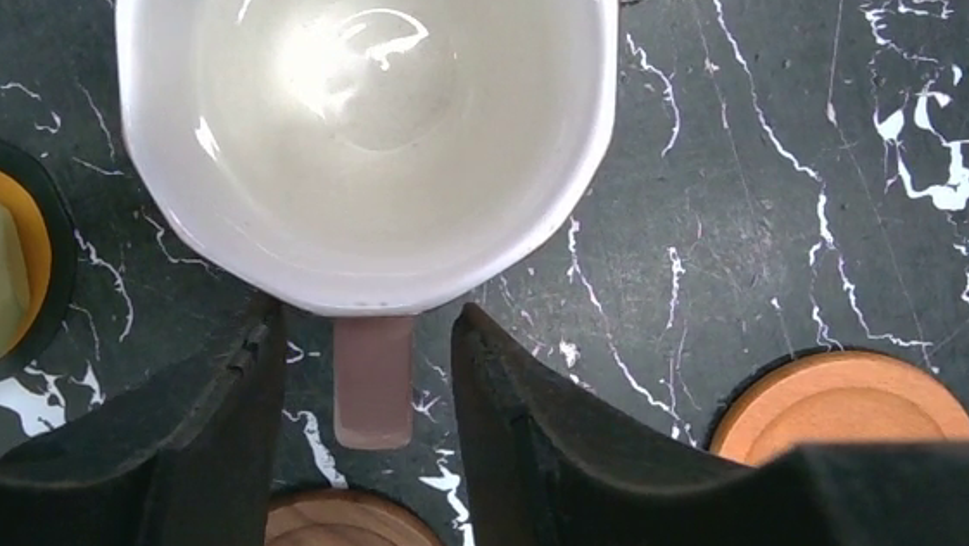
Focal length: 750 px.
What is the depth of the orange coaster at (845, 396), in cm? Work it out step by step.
True size ≈ 7.2 cm
Edges: (722, 416), (947, 391)
Size in the image = √((947 − 722)² + (416 − 391)²) = 226 px
Depth = focal length × true size / size in the image = 750 × 7.2 / 226 = 23.9 cm
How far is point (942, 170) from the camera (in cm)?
23.6
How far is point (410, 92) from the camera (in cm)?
14.1
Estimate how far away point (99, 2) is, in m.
0.237
